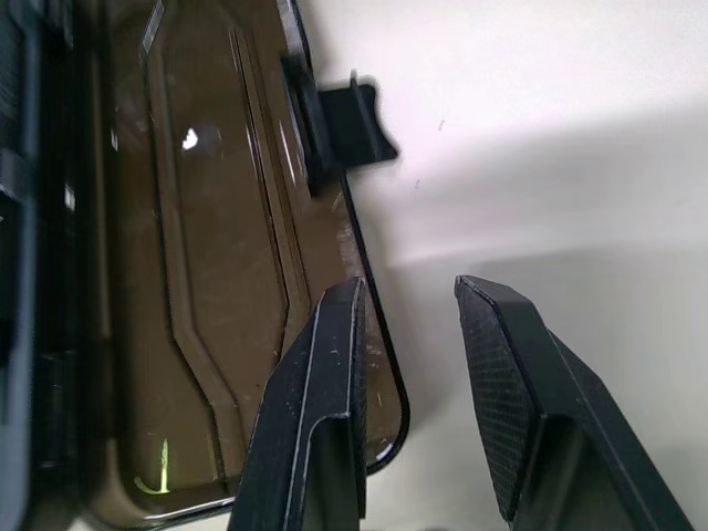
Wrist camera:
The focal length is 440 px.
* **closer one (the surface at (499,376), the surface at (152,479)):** The surface at (499,376).
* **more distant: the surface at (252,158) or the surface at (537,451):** The surface at (252,158).
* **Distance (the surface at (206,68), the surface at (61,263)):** 3.2 in.
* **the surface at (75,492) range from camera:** 4.1 in.
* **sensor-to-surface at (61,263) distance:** 4.8 in.
